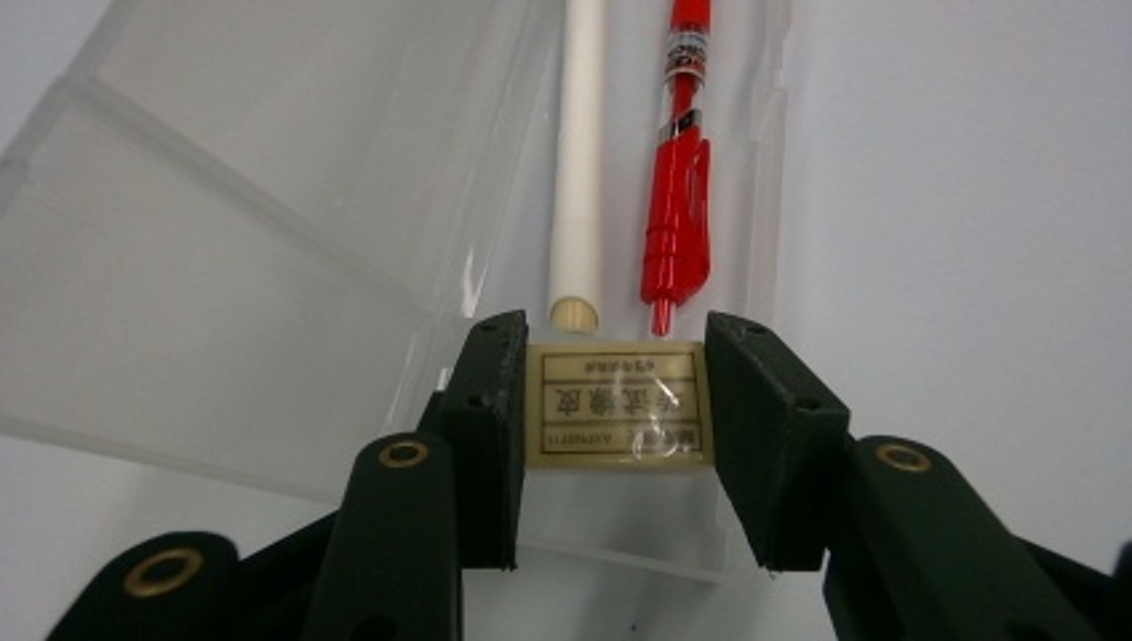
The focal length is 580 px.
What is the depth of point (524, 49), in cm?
18.5
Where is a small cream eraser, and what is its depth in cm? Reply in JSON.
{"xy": [618, 423], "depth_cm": 9.0}
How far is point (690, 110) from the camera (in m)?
0.157
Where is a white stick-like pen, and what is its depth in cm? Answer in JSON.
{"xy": [578, 172], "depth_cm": 15.3}
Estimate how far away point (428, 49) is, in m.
0.190
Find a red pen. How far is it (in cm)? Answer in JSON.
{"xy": [676, 201], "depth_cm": 14.6}
